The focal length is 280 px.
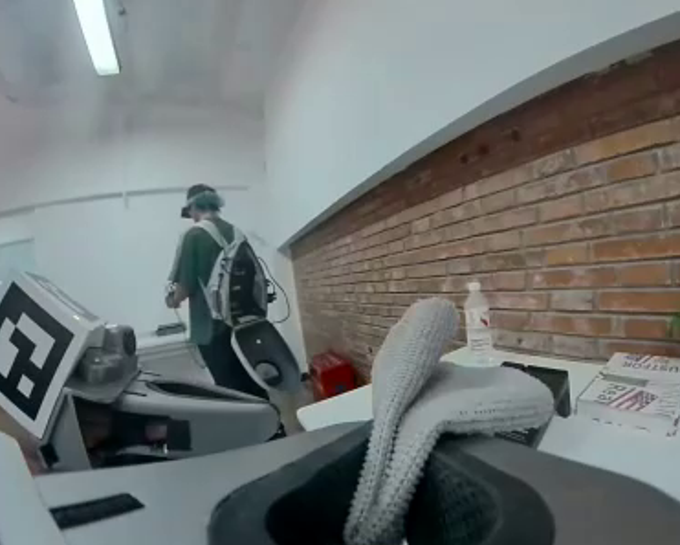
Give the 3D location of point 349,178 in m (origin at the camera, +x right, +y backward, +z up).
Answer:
(0.035, -1.252, 0.433)

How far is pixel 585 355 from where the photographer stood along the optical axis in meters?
0.497

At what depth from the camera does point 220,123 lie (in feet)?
9.468

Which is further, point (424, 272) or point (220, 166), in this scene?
point (220, 166)

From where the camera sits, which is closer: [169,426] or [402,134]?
[169,426]

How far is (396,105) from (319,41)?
1.092 metres

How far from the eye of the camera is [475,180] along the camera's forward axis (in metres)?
0.781

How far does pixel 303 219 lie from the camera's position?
6.342ft

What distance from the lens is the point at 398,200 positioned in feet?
3.827

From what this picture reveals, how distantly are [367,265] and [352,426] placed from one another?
1.384 m

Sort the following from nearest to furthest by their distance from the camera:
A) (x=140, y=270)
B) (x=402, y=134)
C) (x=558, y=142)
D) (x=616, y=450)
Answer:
(x=616, y=450), (x=558, y=142), (x=402, y=134), (x=140, y=270)

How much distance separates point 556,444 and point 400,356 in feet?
1.346

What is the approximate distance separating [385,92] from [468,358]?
0.980 m

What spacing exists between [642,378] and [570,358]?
0.801ft

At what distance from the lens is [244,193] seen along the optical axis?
9.816ft

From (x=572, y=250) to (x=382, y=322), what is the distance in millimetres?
983

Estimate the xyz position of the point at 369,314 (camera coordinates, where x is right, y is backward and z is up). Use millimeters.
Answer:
(159, -1508, -234)

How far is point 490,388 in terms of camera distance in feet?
0.287

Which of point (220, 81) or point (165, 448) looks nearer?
point (165, 448)

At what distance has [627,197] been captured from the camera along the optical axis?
0.389m

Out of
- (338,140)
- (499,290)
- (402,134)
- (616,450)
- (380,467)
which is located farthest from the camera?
(338,140)

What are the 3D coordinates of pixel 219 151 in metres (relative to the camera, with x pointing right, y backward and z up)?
(-1.348, -2.874, 1.312)

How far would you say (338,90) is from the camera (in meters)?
1.288
